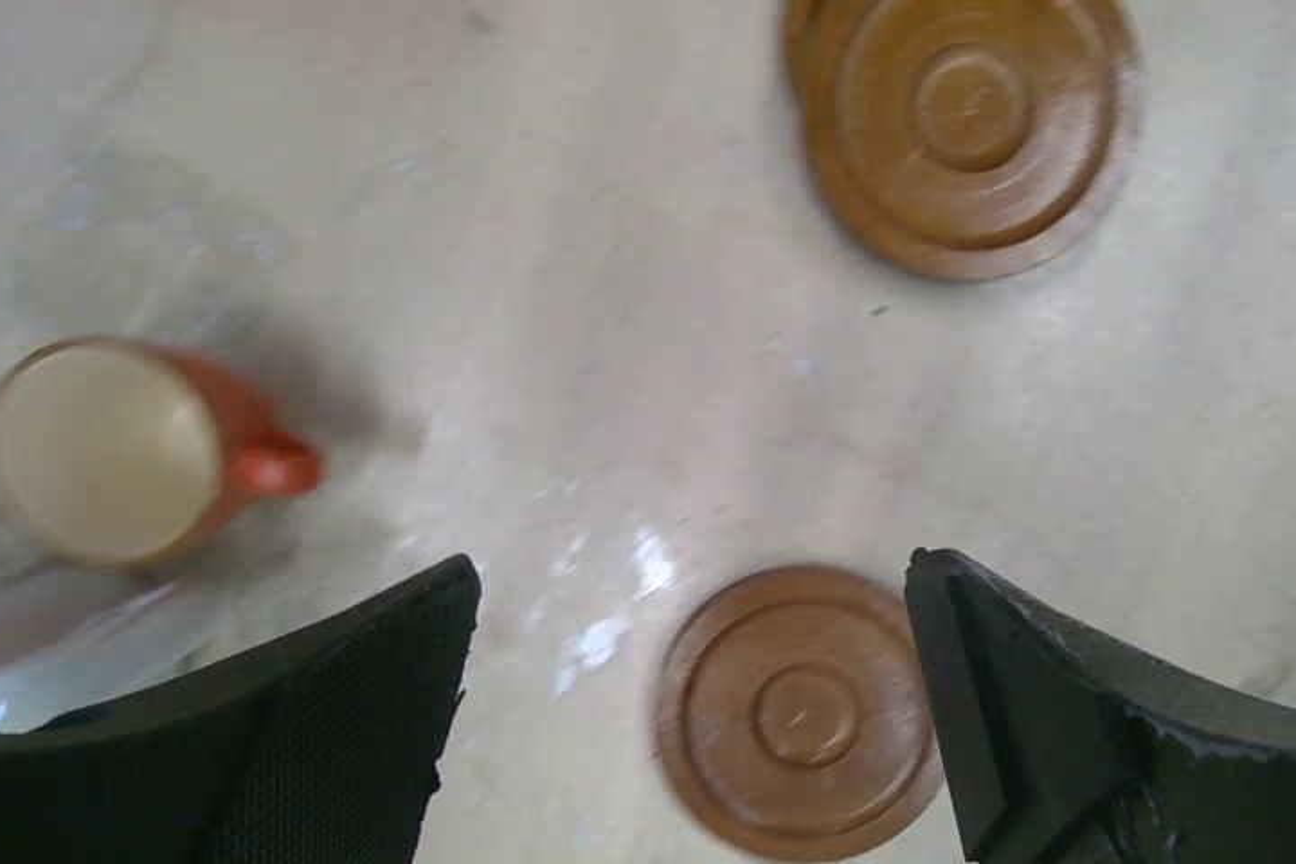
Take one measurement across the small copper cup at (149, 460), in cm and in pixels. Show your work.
Physical size ≈ 6.4 cm
Opposite edges: (89, 337), (193, 548)
Size in the image = sqrt((193 - 89)^2 + (548 - 337)^2) = 235 px
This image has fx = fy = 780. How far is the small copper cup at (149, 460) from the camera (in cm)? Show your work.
Depth = focal length * physical size / size in the image = 780 * 6.4 / 235 = 21.2 cm
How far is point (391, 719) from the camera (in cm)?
11.1
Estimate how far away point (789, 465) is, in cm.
27.4
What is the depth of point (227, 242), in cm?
25.9
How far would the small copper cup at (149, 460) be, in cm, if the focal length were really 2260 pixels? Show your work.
Depth = focal length * physical size / size in the image = 2260 * 6.4 / 235 = 61.5 cm
